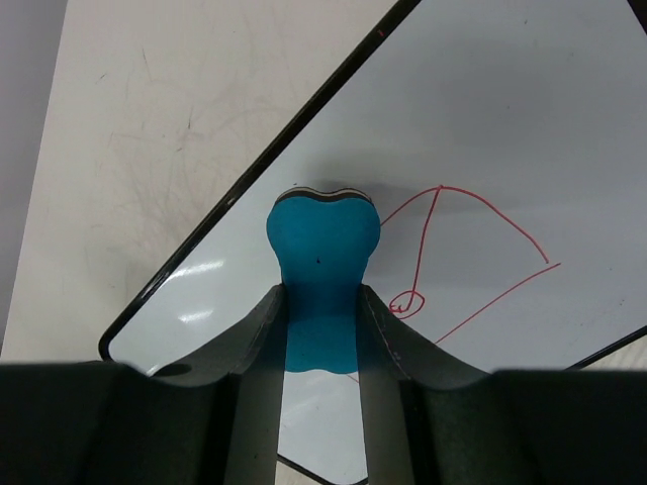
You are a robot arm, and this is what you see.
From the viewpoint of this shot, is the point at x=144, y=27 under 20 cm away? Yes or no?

No.

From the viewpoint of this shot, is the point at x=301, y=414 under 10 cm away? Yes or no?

No.

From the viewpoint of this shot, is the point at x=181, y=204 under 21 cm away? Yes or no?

No.

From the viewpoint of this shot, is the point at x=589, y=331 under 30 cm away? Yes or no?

Yes.

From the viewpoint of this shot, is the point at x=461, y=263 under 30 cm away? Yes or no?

Yes.

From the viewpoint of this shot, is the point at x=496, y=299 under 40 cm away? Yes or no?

Yes.

